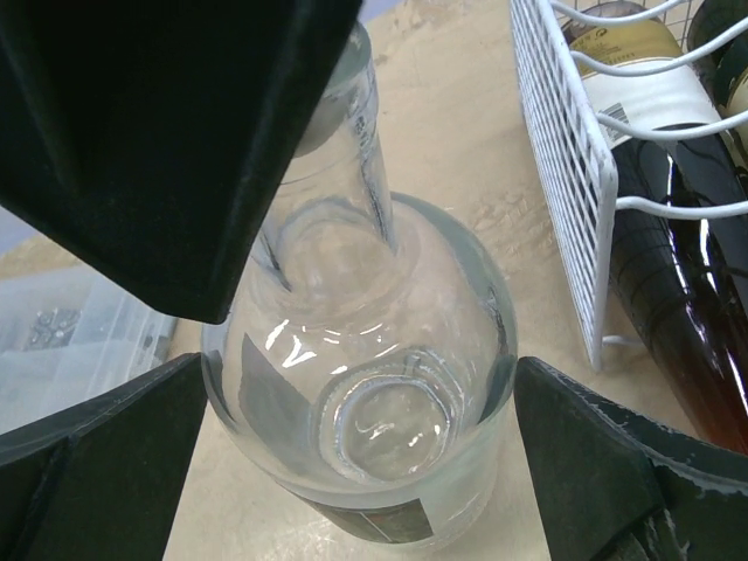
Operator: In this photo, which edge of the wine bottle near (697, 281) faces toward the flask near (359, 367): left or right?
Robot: left
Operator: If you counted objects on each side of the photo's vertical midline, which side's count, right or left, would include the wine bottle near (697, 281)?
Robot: right
